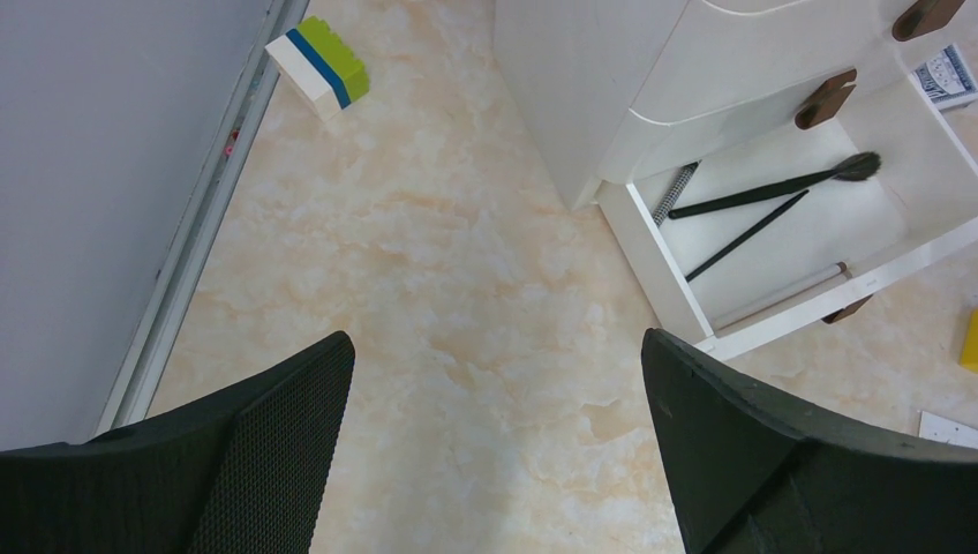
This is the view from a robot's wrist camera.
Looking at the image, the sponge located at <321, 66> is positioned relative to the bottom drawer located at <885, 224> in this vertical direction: up.
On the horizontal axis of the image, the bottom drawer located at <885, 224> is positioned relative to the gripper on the right.
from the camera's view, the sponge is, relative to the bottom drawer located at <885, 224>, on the left.
